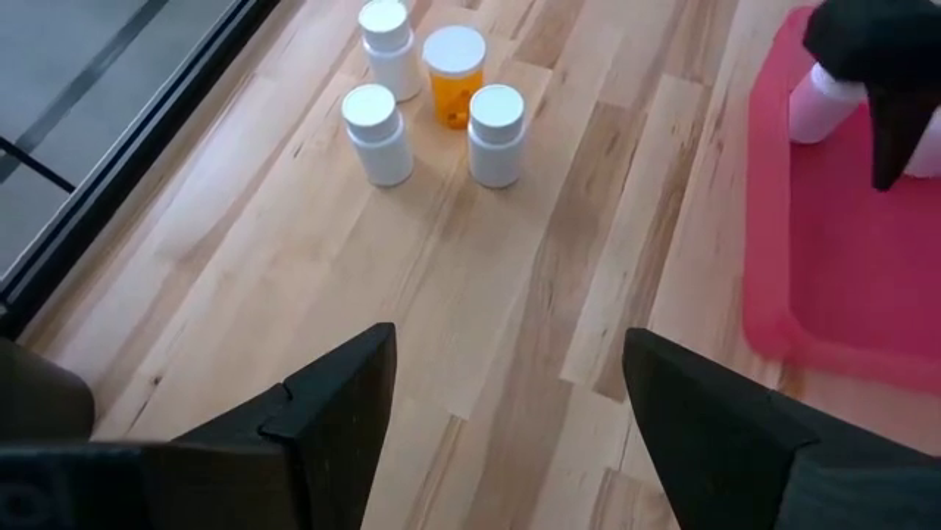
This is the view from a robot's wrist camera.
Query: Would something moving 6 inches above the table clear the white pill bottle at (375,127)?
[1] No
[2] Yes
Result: [2]
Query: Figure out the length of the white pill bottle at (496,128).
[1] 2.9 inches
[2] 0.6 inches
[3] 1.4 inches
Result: [1]
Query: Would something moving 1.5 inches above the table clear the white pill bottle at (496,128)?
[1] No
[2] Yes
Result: [1]
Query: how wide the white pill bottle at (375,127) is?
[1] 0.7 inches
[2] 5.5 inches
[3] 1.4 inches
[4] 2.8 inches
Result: [3]
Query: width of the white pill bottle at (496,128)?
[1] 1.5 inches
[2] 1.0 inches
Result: [1]
